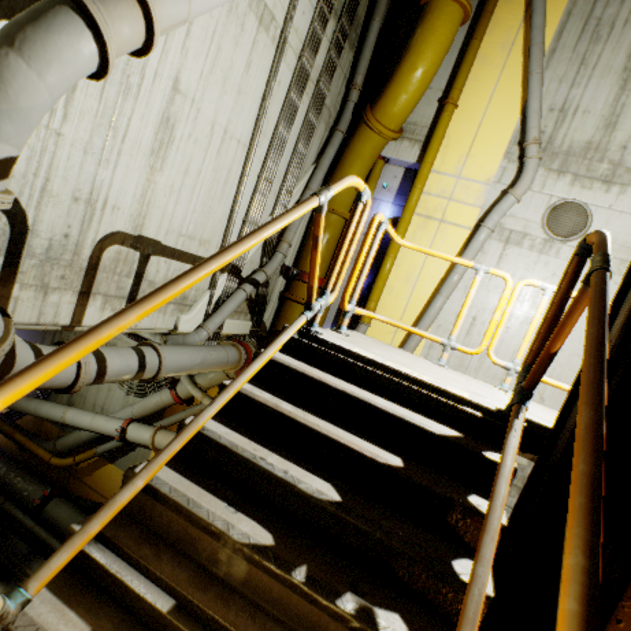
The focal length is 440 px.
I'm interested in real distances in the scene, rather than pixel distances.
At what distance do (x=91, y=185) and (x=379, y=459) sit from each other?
4.46 m

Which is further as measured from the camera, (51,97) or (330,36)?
(330,36)

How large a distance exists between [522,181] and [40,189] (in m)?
7.98

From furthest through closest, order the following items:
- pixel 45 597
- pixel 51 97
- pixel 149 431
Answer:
1. pixel 149 431
2. pixel 51 97
3. pixel 45 597

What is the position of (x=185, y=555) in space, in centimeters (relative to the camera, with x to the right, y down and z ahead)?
(-71, 131, 227)

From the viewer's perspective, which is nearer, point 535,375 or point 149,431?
point 535,375

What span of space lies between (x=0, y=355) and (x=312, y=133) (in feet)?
24.0

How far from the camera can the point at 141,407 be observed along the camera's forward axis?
36.0 ft

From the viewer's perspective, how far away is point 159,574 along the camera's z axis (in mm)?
2068

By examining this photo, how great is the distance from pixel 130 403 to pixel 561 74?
1260 centimetres

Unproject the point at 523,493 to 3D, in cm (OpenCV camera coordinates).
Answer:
(161, 140, 348)

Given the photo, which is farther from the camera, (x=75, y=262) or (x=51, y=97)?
(x=75, y=262)

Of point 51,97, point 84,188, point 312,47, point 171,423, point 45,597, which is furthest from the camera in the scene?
point 171,423

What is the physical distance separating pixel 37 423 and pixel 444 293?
41.7 ft

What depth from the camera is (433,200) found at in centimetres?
972

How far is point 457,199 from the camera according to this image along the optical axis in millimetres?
9562

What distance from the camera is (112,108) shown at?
4.94m

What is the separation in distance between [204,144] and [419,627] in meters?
6.38

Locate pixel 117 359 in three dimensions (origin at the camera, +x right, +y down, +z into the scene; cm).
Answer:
(-264, 59, 559)

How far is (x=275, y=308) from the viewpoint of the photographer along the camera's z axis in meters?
10.7

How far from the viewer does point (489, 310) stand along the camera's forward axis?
9236 mm

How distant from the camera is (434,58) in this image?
8.69 m

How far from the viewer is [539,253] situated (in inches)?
355
